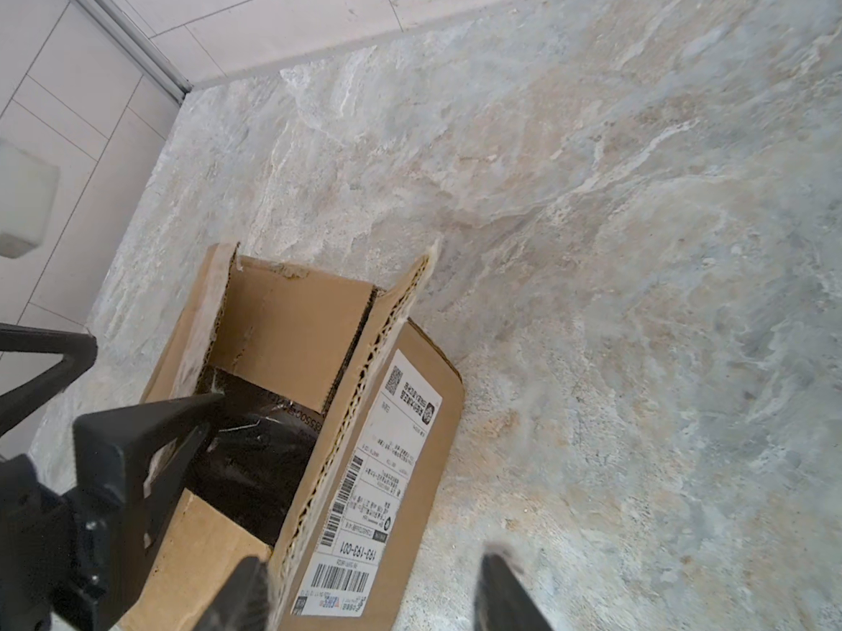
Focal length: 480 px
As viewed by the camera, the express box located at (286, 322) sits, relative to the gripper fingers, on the left.
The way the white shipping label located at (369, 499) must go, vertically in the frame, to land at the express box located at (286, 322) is up.
